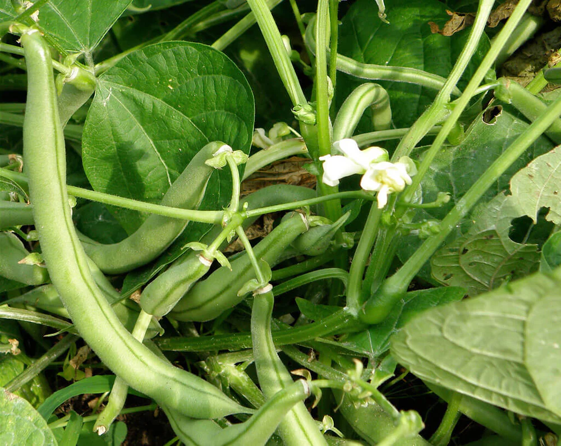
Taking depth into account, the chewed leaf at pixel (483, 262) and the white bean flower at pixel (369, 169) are 0.072 metres apart.
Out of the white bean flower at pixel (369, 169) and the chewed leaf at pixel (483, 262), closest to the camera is the white bean flower.
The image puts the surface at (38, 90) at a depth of 0.236 metres.
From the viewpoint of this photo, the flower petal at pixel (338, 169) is 0.236 metres away.
